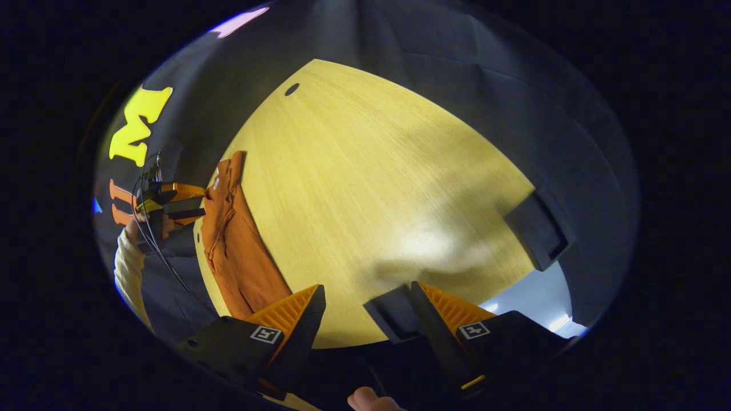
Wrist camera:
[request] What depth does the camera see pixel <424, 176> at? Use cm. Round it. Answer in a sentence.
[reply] The estimated depth of pixel <424, 176> from the camera is 19 cm.
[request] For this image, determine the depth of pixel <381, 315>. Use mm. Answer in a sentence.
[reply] Seen from the camera, pixel <381, 315> lies at a depth of 181 mm.
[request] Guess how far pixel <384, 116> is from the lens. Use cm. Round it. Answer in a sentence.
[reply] The z-distance from the camera to pixel <384, 116> is 23 cm.
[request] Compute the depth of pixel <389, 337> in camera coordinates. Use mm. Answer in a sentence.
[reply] From the viewpoint of this photo, pixel <389, 337> is 170 mm away.
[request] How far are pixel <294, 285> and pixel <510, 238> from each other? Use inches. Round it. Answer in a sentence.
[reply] Taking depth into account, pixel <294, 285> and pixel <510, 238> are 13 in apart.
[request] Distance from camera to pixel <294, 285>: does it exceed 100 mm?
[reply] Yes
